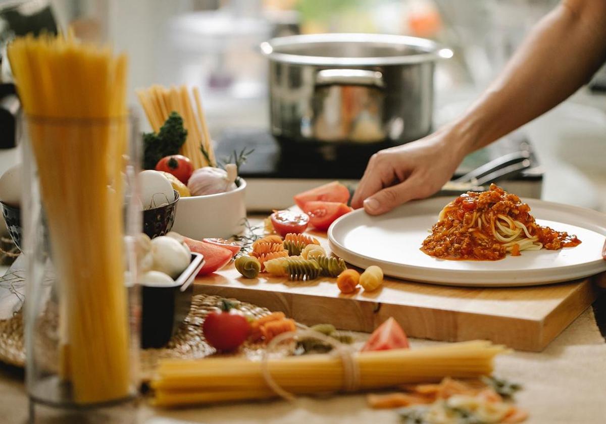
Q: How far away from the viewer does the small black bowl at (167, 306) sit, in meters?
A: 0.902 meters.
Q: How far away from the viewer does the surface at (359, 316) sit, in meters?
A: 0.987 meters.
Q: How far away from the viewer does the twine tied around pasta sit, in meters?
A: 0.840 meters.
Q: How far away from the viewer does the stainless steel pot sit, in meters?
A: 1.346 meters.
